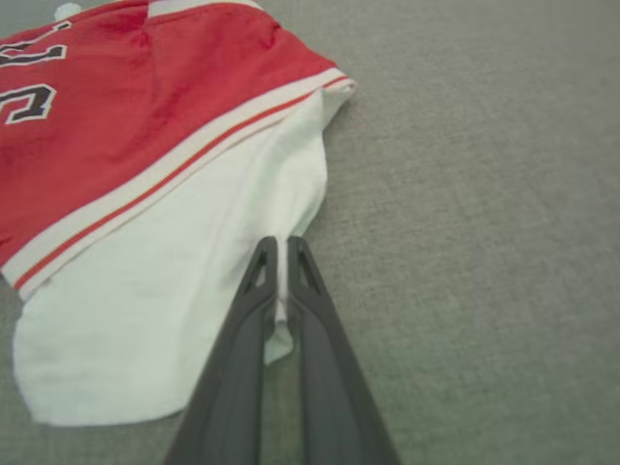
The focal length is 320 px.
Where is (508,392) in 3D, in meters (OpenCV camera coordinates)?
(0.056, 0.045, 0.092)

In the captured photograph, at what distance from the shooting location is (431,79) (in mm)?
154

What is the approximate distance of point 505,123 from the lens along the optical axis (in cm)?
13.6

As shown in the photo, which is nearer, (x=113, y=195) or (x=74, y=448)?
(x=74, y=448)

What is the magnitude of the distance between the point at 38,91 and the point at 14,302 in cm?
10.8

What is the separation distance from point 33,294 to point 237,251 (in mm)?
72

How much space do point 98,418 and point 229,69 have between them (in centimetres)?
14.6

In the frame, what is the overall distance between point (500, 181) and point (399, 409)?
8.8 centimetres

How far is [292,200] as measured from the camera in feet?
0.376

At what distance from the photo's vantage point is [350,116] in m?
0.144

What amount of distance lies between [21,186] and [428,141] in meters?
0.180

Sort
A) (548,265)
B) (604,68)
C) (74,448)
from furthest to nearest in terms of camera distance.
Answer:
(604,68) → (548,265) → (74,448)

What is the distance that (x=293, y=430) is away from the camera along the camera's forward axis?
0.087 metres

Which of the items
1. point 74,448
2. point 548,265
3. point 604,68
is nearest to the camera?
point 74,448

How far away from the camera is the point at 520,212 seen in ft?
0.377

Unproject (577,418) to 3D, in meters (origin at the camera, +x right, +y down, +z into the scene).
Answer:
(0.073, 0.051, 0.088)

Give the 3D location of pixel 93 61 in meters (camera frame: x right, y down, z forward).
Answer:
(-0.118, -0.094, 0.159)

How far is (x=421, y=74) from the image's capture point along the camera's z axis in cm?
15.6

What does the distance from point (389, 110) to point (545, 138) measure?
6.2cm

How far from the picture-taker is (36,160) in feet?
0.446

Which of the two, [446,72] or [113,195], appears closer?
[113,195]

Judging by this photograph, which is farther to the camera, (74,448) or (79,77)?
(79,77)

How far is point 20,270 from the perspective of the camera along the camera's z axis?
0.335 ft
